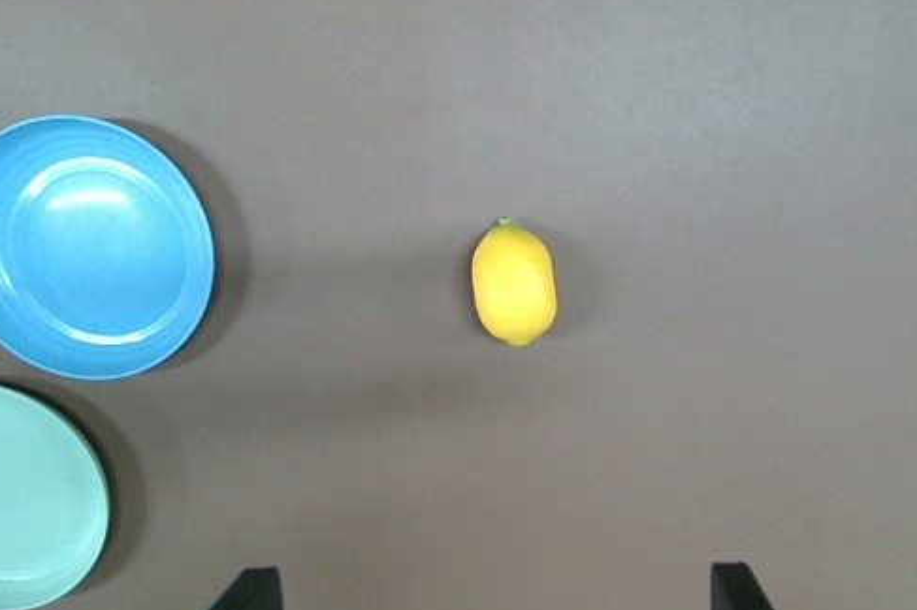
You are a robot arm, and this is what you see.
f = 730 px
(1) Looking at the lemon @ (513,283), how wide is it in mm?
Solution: 60 mm.
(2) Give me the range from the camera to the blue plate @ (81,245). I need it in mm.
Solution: 556 mm.
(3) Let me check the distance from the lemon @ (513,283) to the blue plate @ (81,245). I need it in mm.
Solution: 340 mm.
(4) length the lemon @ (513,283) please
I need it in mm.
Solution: 93 mm.
